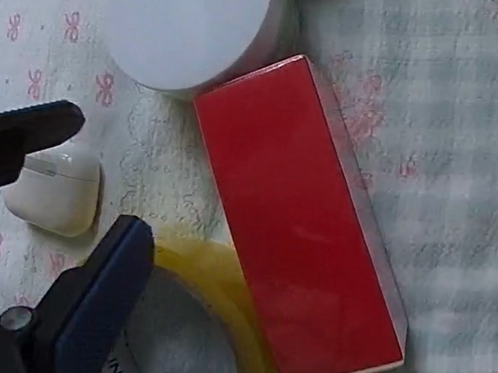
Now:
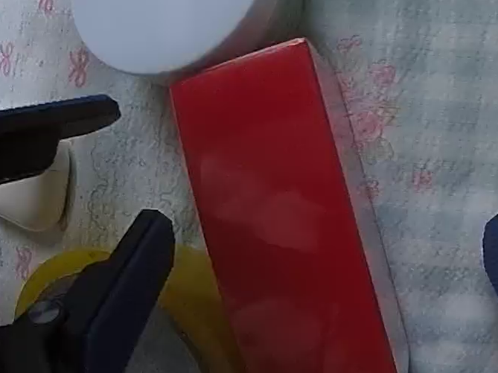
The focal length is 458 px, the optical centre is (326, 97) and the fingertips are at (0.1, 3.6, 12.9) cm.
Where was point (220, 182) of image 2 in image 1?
[238, 182]
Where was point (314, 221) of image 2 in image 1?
[318, 212]
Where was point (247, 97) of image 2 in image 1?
[258, 106]
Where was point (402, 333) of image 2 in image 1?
[399, 305]
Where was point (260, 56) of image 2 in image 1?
[266, 72]
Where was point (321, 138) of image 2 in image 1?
[321, 140]
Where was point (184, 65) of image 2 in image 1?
[202, 83]
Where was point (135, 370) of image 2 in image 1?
[163, 357]
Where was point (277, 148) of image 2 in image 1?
[284, 147]
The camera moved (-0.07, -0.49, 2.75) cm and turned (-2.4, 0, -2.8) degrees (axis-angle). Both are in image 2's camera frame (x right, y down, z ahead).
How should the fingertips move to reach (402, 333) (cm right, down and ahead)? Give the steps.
Same point in image 1: (399, 305)
Lens distortion: too large to triangulate
Depth by eye: about 12.5 cm
Right of the camera: about 2.3 cm
Down from the camera: about 7.2 cm
Offset = (right, down, depth) - fingertips = (2.3, 7.2, 12.5) - (0.1, 3.6, 12.9) = (2.2, 3.6, -0.4) cm
Between the fingers? no
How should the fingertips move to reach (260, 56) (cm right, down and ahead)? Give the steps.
Same point in image 1: (266, 72)
Lens distortion: small
With the camera's turn undone = (266, 72) rotated by (2.4, 0, 2.8) degrees = (268, 50)
Shift in x = 268 - 260 = 8 px, too small to triangulate
Depth by eye: about 11.7 cm
Right of the camera = (x - centre x) * depth / focal length = (260 - 326) * 11.7 / 458 = -1.7 cm
Down from the camera = (y - centre y) * depth / focal length = (56 - 97) * 11.7 / 458 = -1.0 cm
Offset = (right, down, depth) - fingertips = (-1.7, -1.0, 11.7) - (0.1, 3.6, 12.9) = (-1.8, -4.6, -1.2) cm
Between the fingers? no
